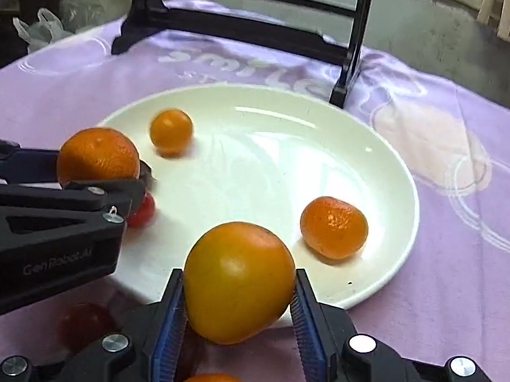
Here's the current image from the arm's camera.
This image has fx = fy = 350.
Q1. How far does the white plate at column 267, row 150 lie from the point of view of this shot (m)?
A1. 0.299 m

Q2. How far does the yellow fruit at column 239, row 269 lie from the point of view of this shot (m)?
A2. 0.101 m

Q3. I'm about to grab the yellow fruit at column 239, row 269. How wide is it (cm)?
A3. 3.5 cm

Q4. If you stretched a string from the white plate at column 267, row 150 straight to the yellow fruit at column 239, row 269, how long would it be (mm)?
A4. 209 mm

